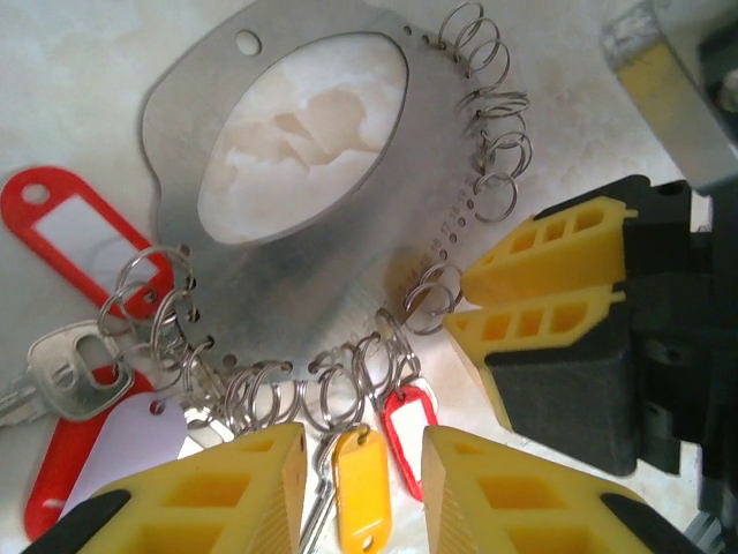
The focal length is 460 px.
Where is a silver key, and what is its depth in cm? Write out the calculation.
Pixel: (58, 386)
Edge pixels: (37, 341), (77, 420)
Apparent size = √((77 - 37)² + (420 - 341)²) = 89 px
True size ≈ 2.4 cm
Distance = focal length · true size / apparent size = 460 · 2.4 / 89 = 12.4 cm
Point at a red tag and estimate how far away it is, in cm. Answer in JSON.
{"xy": [406, 416], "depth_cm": 17.6}
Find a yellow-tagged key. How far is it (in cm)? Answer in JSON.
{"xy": [360, 455], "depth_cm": 16.3}
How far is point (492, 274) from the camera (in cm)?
16.4
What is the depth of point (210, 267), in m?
0.144
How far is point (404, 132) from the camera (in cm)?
19.0
